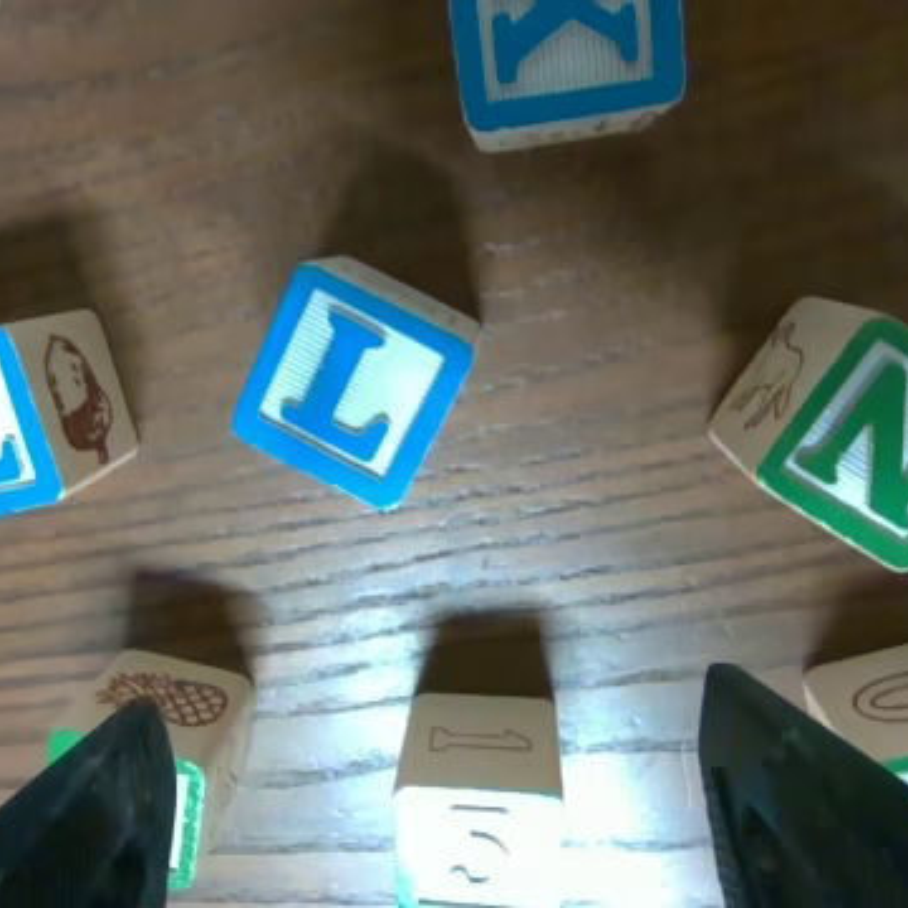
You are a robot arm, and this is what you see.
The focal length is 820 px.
**Question:** how much do i slide the jaws over and up or down so they're lined up on the blue-topped cube located at (359,369)
Use centimetres. No need to be exact. Count right and down as positive.
**Answer:** [-1, -3]

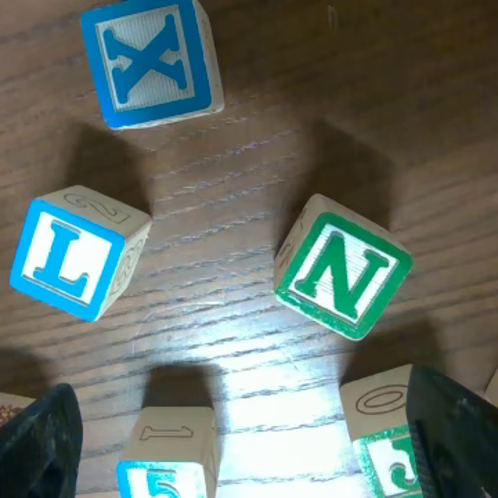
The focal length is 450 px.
**Question:** how much do i slide the jaws over and up or down so they're lined up on the blue-topped cube located at (145,35)
Use centimetres. No need to be exact. Use signs: + is right and down.
**Answer:** [-2, -7]

